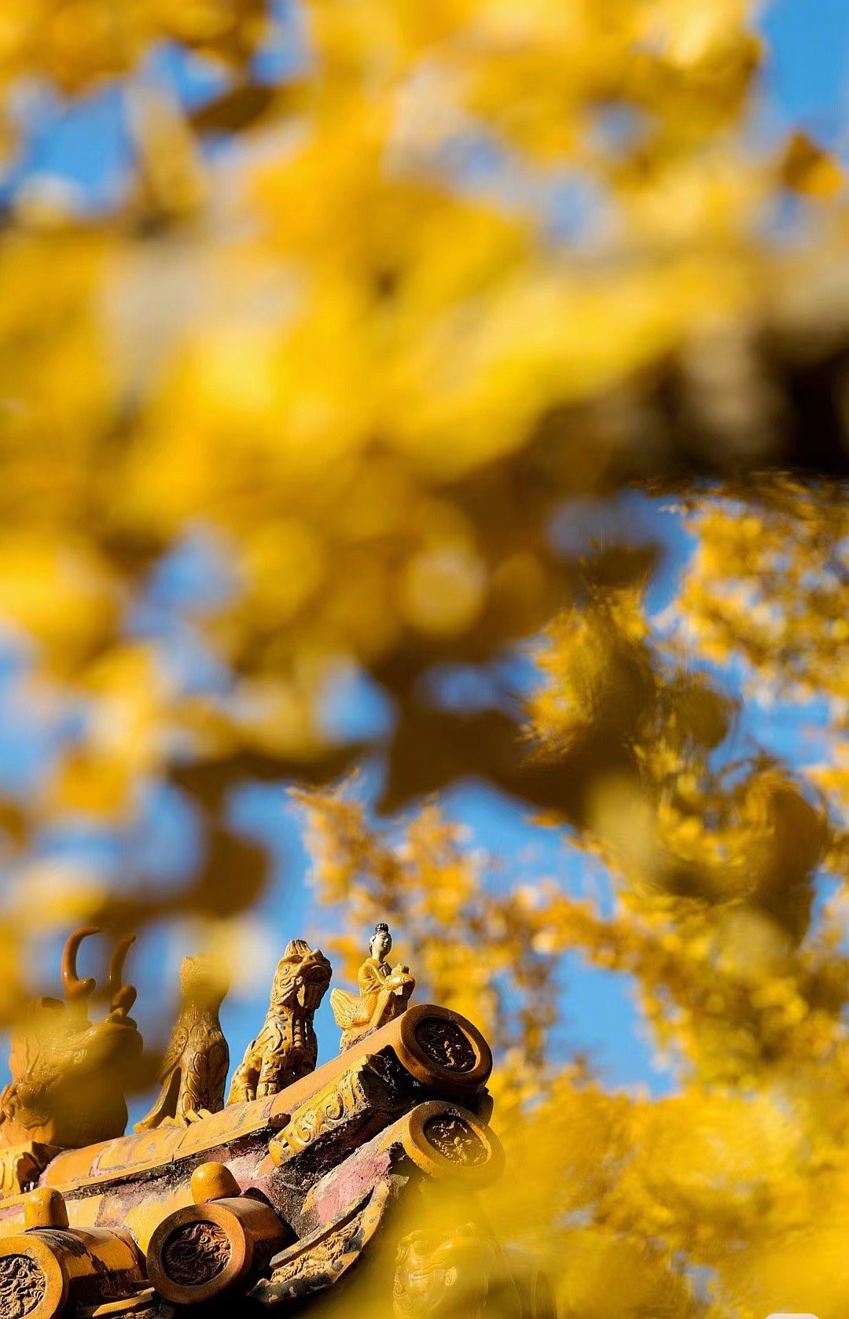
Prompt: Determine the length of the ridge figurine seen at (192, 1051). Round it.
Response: 1 ft.

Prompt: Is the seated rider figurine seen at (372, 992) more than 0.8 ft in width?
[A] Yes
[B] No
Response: [B]

